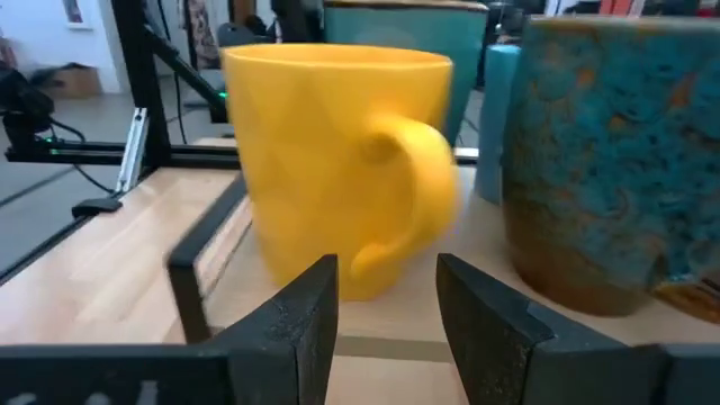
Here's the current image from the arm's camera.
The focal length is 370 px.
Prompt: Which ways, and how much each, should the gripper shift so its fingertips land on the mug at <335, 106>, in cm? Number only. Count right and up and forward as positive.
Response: -1.7, 4.4, 2.4

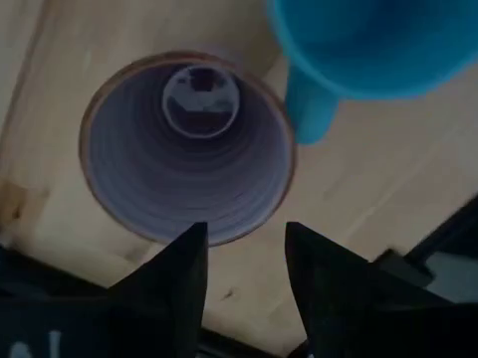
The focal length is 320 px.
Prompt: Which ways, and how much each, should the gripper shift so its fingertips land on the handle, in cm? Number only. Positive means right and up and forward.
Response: 2.5, 4.2, 3.4

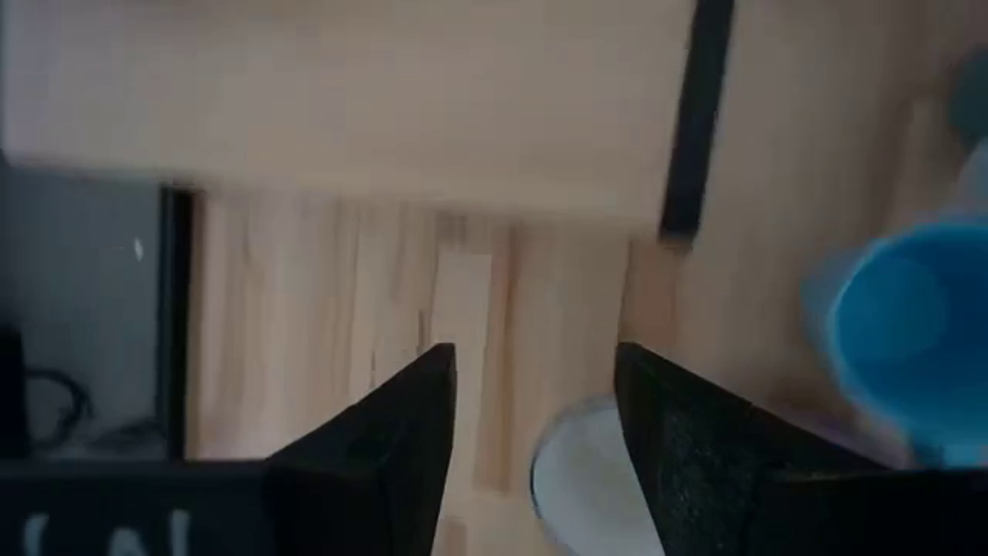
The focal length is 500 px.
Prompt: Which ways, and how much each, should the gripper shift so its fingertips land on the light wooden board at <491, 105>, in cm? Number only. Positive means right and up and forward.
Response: -1.3, 5.4, 10.8

